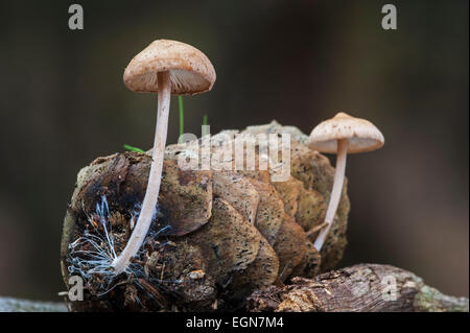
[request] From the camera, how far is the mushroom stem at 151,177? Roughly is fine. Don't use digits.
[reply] one hundred twenty-seven millimetres
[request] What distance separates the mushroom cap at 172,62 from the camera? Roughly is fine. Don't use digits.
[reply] one hundred twenty-one millimetres
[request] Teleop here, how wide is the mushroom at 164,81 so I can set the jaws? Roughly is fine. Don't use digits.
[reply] fifteen millimetres
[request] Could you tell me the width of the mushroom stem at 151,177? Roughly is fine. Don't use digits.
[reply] two millimetres
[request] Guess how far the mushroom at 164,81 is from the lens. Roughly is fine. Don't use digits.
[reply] one hundred twenty-nine millimetres
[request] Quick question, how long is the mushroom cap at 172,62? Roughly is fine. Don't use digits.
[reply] sixteen millimetres
